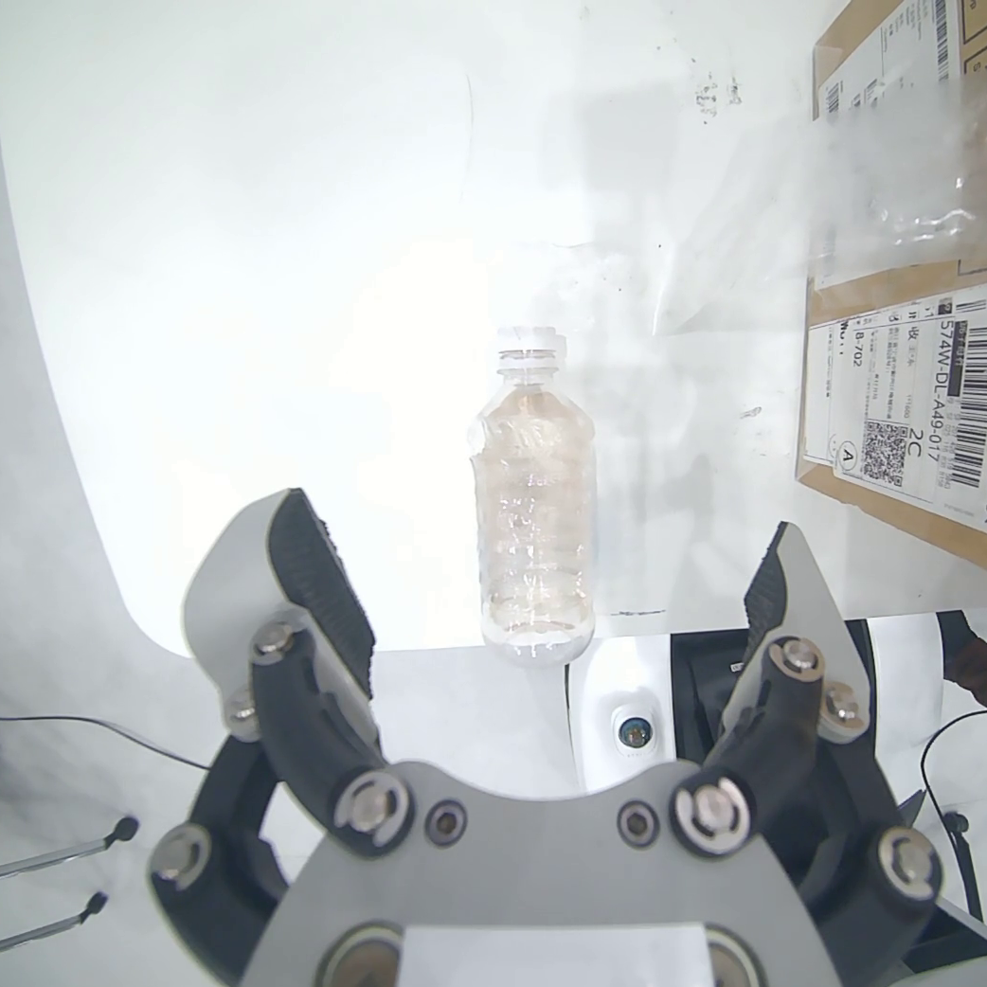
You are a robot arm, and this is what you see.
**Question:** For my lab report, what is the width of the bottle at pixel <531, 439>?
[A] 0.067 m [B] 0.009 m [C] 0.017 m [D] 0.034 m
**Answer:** [A]

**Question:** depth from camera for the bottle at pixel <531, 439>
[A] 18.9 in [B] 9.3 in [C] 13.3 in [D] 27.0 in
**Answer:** [B]

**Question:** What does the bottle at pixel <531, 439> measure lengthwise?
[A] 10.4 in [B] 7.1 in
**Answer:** [B]

